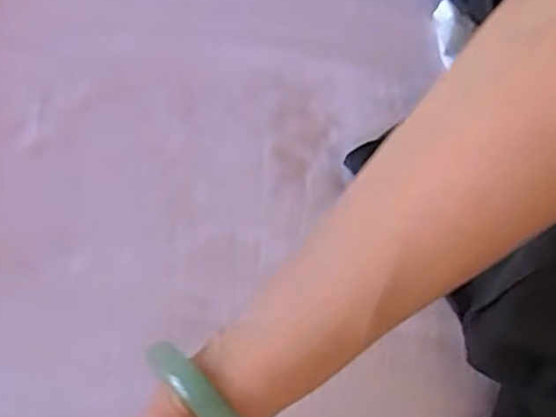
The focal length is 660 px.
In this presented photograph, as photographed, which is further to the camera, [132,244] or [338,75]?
[338,75]

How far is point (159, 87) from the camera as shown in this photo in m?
0.494

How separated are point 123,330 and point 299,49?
265mm

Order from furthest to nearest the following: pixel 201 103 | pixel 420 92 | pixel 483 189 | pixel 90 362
pixel 420 92 → pixel 201 103 → pixel 90 362 → pixel 483 189

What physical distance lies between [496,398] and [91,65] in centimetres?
36.1

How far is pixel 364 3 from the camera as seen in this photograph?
22.78 inches

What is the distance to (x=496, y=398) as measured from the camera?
42.4 centimetres

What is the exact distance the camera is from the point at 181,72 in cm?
50.4

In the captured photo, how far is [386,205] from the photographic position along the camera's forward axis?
243mm

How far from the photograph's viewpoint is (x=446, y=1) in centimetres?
56.3

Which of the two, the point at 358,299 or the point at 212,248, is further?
the point at 212,248

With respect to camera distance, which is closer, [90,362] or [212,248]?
[90,362]

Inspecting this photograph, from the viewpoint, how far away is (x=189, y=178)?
1.530ft

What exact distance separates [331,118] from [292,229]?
99 millimetres

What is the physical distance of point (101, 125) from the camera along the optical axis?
0.471 m

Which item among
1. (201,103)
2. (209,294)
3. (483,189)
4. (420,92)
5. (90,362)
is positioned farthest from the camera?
(420,92)

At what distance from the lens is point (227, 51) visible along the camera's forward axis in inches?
20.54

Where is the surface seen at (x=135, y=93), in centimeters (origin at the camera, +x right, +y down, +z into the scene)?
(-10.6, -8.2, 48.9)

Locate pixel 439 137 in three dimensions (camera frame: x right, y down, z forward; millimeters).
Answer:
(53, -23, 247)

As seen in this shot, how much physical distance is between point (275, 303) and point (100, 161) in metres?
0.254

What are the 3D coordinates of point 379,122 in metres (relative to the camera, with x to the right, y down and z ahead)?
(0.071, -0.060, 0.524)

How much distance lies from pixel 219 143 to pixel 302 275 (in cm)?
25.0

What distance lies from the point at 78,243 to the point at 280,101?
0.186m
